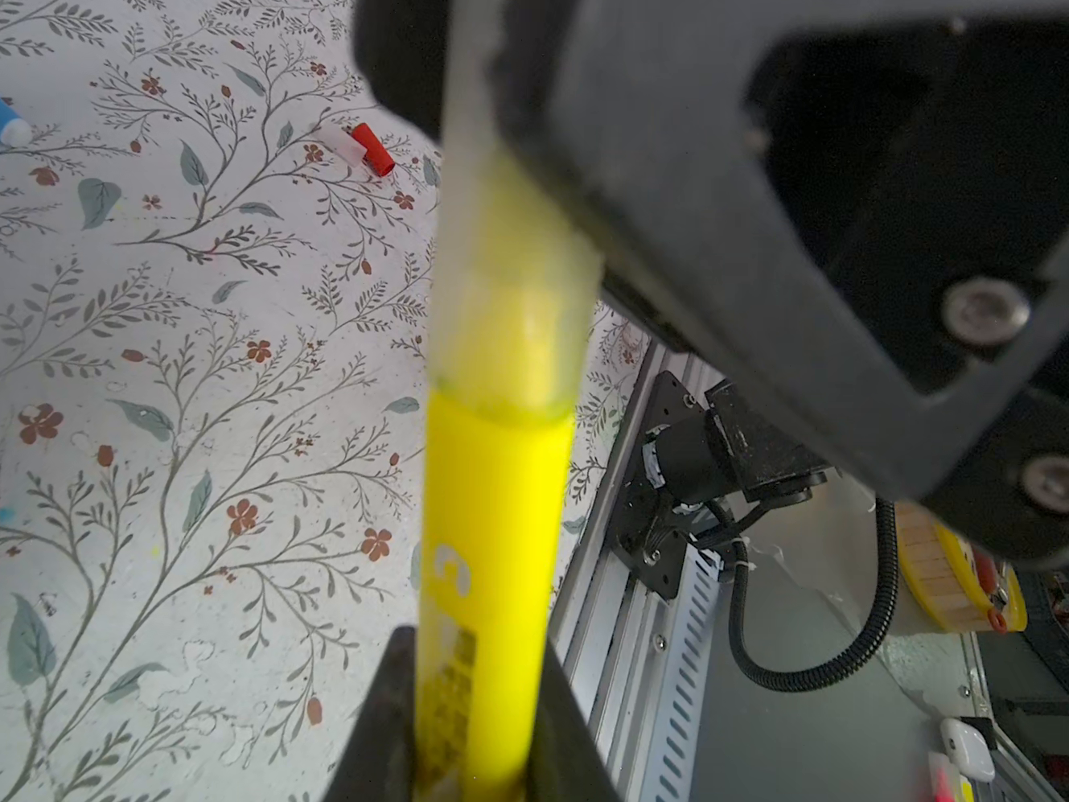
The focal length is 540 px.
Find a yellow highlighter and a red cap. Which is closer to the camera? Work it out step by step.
Yellow highlighter: at (515, 271), depth ≈ 4.6 cm
Red cap: at (376, 157), depth ≈ 42.4 cm
Comparison: 4.6 < 42.4
Closer to the camera: yellow highlighter
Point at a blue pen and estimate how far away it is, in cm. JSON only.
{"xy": [1, 120], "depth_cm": 27.6}
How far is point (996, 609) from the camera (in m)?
0.592
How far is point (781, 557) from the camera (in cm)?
51.9
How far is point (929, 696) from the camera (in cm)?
57.6
